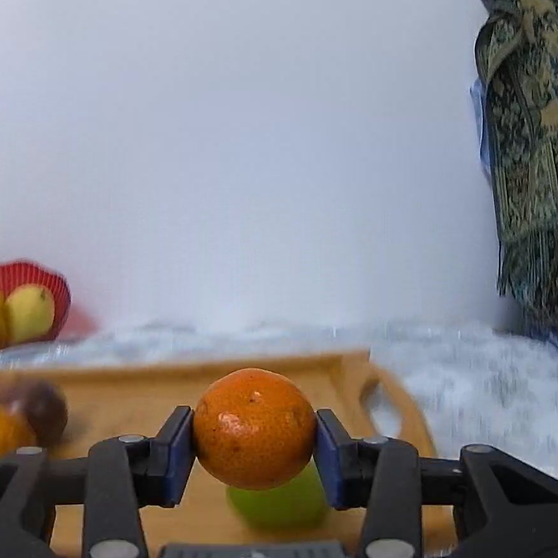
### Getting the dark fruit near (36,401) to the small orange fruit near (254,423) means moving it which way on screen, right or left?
right

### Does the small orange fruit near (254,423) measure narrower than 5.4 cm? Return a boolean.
true

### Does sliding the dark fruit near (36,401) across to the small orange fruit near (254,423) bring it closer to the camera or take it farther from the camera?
closer

